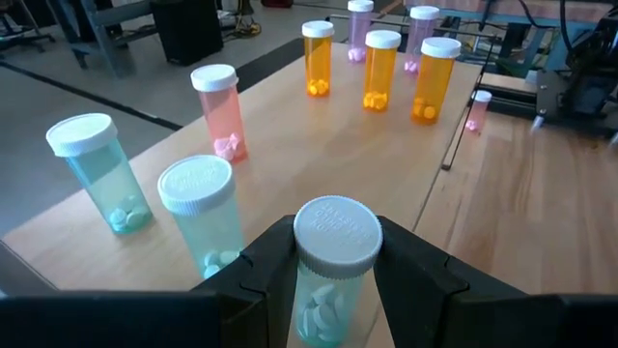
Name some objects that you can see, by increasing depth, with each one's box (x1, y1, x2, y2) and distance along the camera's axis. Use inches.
1. pink pill bottle: [190, 64, 247, 163], 7.2 in
2. orange pill bottle: [411, 37, 462, 125], 8.7 in
3. orange pill bottle: [363, 30, 401, 112], 9.3 in
4. orange pill bottle: [302, 20, 334, 97], 10.4 in
5. pink pill bottle: [465, 90, 492, 134], 20.2 in
6. black box: [151, 0, 223, 66], 115.4 in

